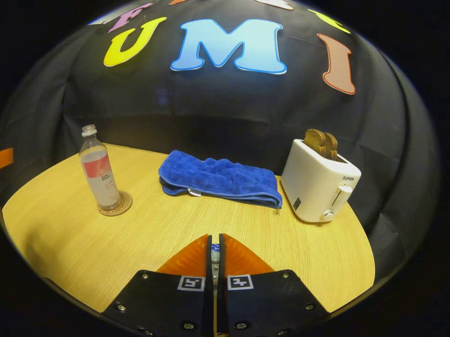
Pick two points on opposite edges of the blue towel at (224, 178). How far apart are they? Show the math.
Physical size ≈ 32.9 cm
Edge pixels: (158, 171), (277, 185)
Apparent size = √((277 - 158)² + (185 - 171)²) = 120 px
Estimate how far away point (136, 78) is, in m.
0.410
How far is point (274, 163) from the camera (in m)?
0.482
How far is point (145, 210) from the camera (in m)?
0.294
